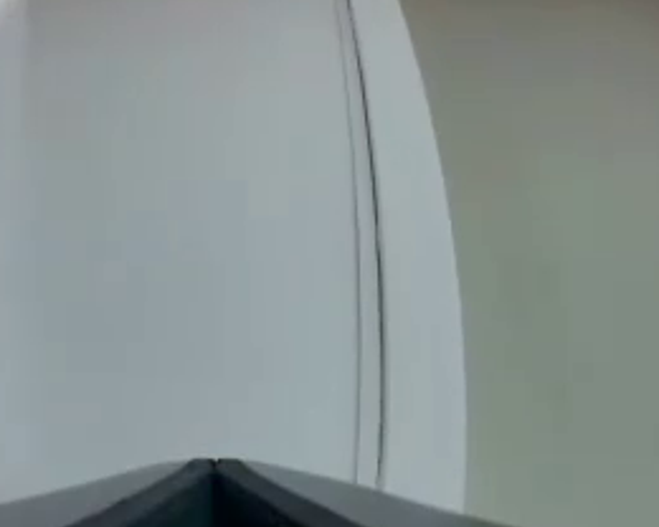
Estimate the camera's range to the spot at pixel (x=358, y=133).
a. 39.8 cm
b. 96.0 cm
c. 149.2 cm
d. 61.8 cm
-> d
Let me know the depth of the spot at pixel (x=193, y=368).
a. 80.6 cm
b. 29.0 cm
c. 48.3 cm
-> c
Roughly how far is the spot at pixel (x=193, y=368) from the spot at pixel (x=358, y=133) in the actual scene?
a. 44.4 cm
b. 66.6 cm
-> a
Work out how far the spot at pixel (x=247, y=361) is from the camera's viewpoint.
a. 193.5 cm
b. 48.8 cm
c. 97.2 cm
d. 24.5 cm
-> b
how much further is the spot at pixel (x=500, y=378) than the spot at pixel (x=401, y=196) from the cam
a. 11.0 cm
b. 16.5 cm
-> a
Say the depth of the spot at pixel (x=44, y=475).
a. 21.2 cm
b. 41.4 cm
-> b
